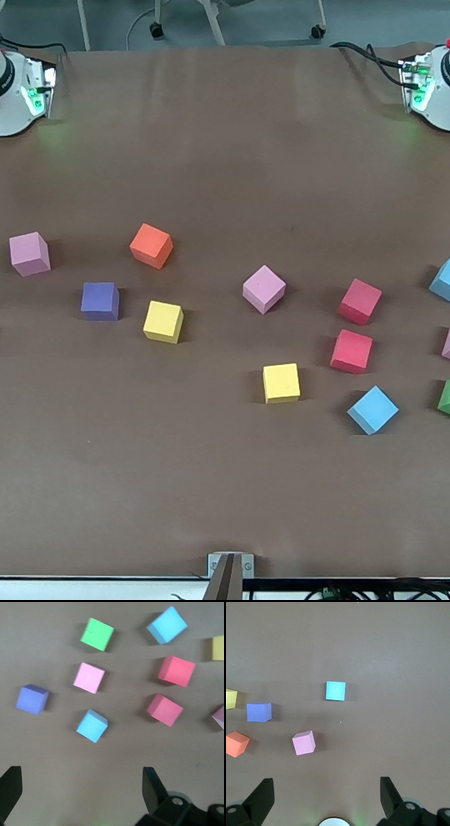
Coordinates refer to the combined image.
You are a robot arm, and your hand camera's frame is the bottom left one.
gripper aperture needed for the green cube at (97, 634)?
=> Just about 6.3 centimeters.
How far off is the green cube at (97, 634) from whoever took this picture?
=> I'd estimate 49.6 centimeters.
